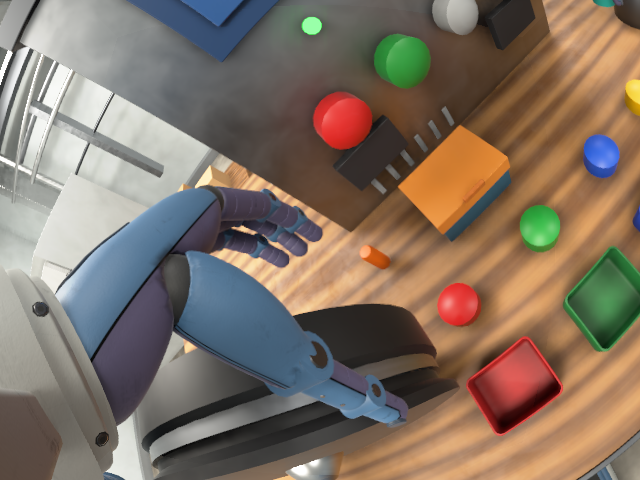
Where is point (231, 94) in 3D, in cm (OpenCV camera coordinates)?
(-10.8, -17.7, 32.5)

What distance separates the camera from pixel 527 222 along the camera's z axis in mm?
335

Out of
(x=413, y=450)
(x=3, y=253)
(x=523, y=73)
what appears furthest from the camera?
(x=3, y=253)

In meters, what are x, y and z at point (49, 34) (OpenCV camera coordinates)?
(-0.296, -0.225, 0.173)

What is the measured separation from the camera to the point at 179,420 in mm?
172

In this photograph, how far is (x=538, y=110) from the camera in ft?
1.28

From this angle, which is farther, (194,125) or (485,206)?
(485,206)

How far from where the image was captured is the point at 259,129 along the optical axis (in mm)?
372

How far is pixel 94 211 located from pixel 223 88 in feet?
8.26

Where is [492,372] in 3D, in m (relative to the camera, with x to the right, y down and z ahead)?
(0.232, 0.178, 0.329)

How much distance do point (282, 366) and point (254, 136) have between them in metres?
0.34

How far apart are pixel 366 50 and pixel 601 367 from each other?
0.52 m

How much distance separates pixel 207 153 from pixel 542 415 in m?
3.97

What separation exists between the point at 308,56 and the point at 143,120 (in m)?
3.64

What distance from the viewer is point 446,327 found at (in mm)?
400

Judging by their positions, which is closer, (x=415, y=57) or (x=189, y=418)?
(x=189, y=418)

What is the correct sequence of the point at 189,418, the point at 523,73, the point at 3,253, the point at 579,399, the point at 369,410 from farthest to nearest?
the point at 3,253 → the point at 523,73 → the point at 579,399 → the point at 189,418 → the point at 369,410

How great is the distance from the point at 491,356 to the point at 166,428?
38.8cm

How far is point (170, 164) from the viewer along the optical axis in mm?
3548

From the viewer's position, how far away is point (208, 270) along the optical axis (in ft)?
0.27

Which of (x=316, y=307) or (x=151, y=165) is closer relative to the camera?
(x=316, y=307)

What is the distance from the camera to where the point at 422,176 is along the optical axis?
43.1cm

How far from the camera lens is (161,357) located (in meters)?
0.07
